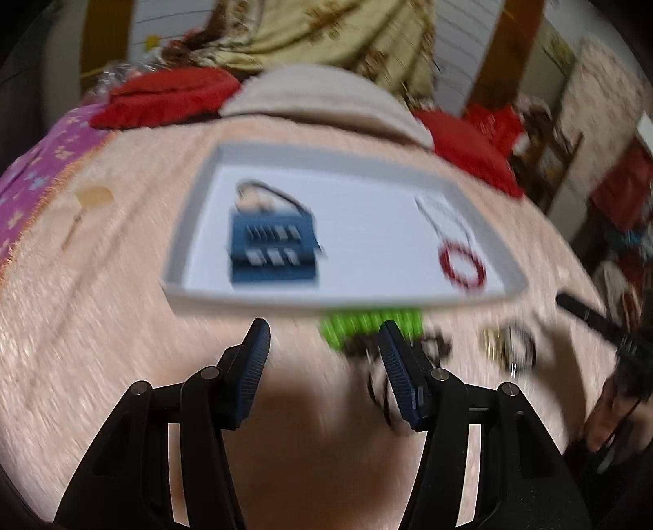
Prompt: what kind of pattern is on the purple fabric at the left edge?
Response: floral

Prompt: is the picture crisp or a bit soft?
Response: it's a bit soft and blurry, without much fine detail.

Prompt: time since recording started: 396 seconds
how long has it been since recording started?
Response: it's been 396 seconds since recording started.

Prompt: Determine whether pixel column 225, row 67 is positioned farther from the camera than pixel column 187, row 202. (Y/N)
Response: Y

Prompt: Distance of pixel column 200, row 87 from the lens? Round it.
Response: 33 centimetres

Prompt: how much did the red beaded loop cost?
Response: i can't tell its price from the photo.

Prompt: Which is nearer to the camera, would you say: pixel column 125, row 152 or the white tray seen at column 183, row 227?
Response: the white tray seen at column 183, row 227

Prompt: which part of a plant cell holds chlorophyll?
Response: the chloroplasts

